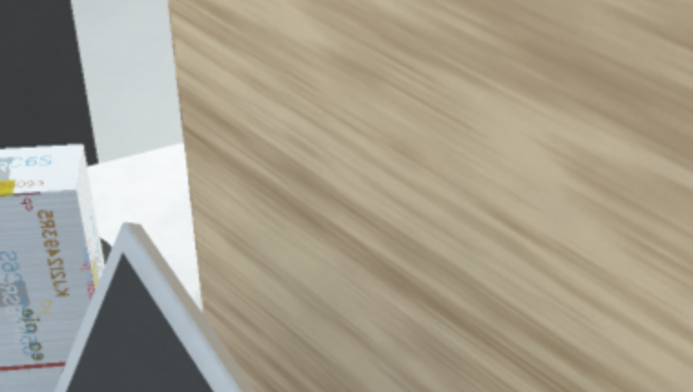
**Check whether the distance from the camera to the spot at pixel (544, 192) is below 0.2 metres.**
No.

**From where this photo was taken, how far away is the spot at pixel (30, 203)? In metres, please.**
0.515 metres.

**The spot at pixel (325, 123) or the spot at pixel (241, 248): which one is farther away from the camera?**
The spot at pixel (241, 248).

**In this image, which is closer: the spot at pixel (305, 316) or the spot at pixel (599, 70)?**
The spot at pixel (599, 70).

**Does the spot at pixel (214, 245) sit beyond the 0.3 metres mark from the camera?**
Yes.

